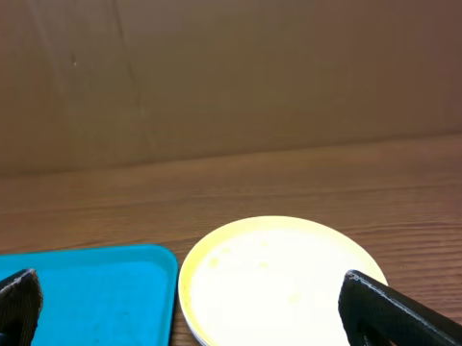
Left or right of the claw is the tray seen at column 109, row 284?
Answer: left
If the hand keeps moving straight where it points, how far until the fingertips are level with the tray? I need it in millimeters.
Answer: approx. 196mm
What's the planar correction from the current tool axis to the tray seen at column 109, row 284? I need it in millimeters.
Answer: 91mm to the left and 192mm down
